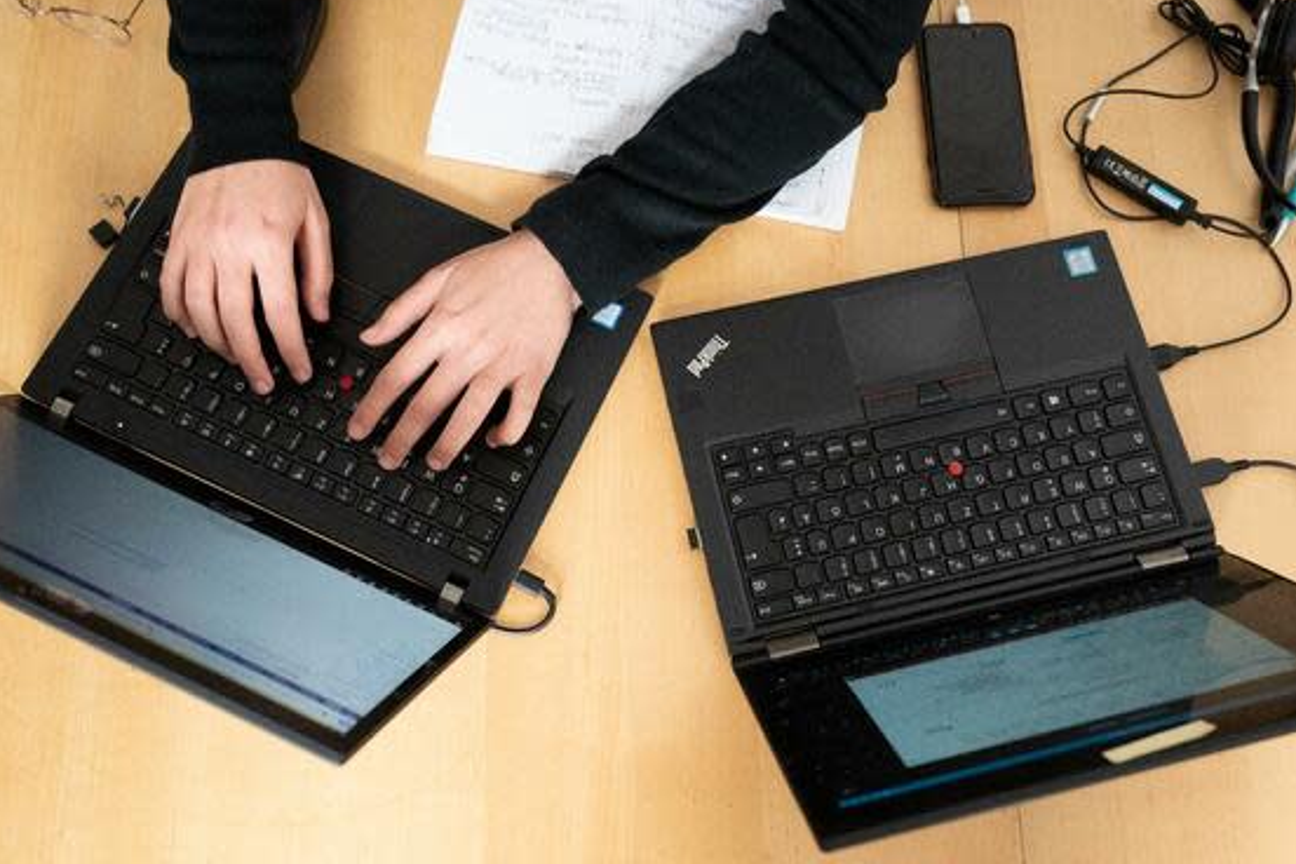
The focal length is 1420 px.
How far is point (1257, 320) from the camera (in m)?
0.998
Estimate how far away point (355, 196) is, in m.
0.981
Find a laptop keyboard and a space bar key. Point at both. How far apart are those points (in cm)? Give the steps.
Laptop keyboard: pixel (308, 419), depth ≈ 92.9 cm
Space bar key: pixel (940, 426), depth ≈ 94.3 cm
Offset in the image plane ≈ 41.6 cm
Depth offset = 94.3 - 92.9 = 1.4 cm
Distance = sqrt(offset in the image plane^2 + depth offset^2) = sqrt(41.6^2 + 1.4^2) = 41.6 cm
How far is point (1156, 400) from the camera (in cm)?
94.7
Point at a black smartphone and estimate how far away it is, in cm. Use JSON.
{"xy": [975, 116], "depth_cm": 101.3}
